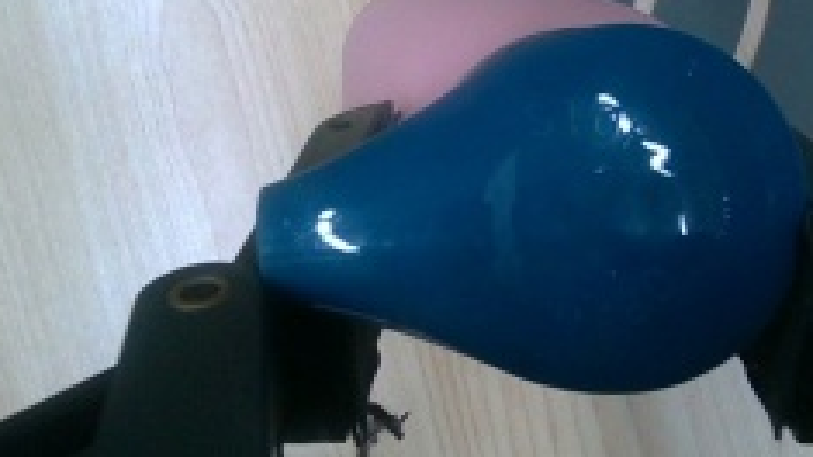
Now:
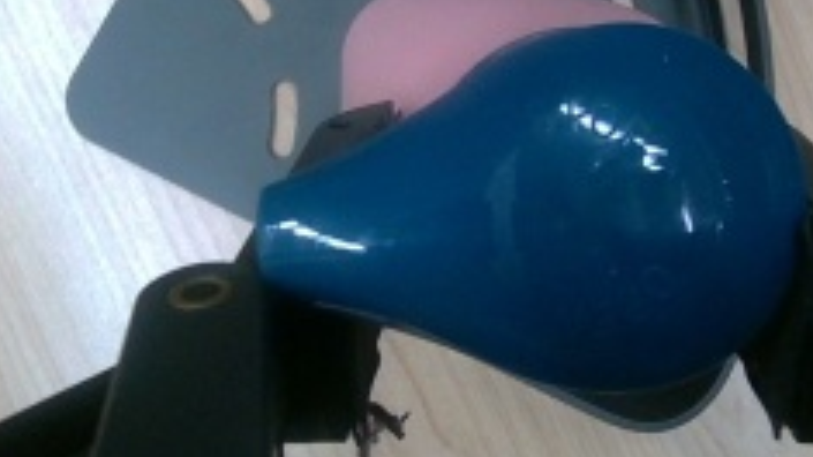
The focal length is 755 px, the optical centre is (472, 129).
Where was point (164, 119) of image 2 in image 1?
out of view
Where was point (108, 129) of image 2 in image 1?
out of view
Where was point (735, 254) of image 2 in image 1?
on the gripper
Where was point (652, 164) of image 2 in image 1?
moved
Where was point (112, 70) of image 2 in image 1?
out of view
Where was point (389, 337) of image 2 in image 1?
hidden
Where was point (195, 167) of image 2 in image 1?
out of view
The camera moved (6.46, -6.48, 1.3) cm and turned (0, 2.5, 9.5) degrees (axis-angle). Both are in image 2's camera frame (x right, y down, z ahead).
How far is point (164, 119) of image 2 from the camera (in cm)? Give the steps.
Match in image 1: out of view, so can't triangulate
Depth by eye ≈ 24.7 cm
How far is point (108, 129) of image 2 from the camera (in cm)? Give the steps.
Match in image 1: out of view, so can't triangulate
Depth by eye ≈ 24.5 cm
